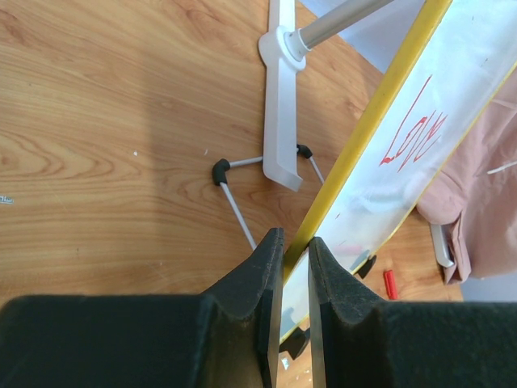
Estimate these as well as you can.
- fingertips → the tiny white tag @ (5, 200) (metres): 0.15
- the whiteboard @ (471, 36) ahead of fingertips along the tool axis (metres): 0.06
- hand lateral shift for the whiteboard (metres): right by 0.07
